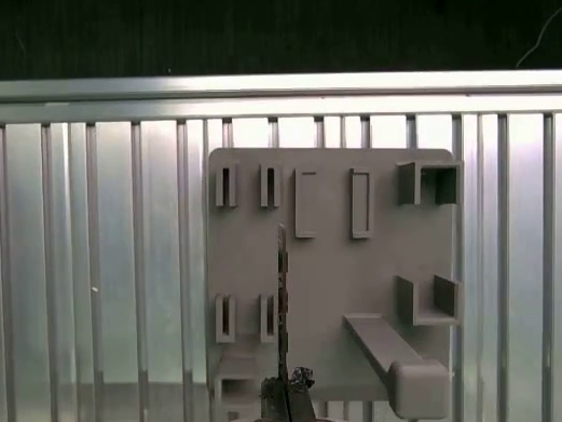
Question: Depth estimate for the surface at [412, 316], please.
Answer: Around 0.334 meters

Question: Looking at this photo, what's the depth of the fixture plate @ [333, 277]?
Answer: Around 0.368 meters

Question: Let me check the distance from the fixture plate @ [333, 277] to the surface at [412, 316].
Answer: Around 0.070 meters

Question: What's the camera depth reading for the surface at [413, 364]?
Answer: Around 0.239 meters

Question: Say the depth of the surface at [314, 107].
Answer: Around 0.371 meters

